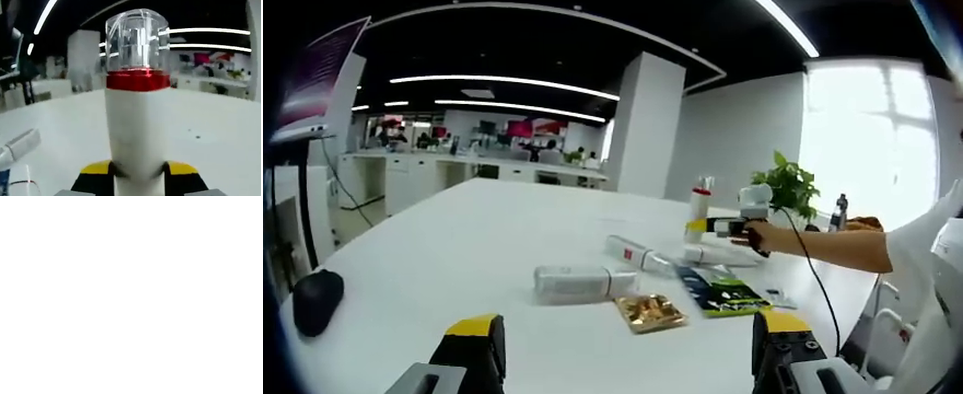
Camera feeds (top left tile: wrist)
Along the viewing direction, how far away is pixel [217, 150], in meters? about 0.180 meters
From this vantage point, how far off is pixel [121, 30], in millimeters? about 72 millimeters
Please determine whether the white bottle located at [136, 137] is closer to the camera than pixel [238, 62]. yes
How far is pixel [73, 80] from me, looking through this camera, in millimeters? about 4068 millimeters
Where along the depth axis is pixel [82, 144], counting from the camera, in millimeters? about 225 millimeters
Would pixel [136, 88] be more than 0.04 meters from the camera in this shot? yes
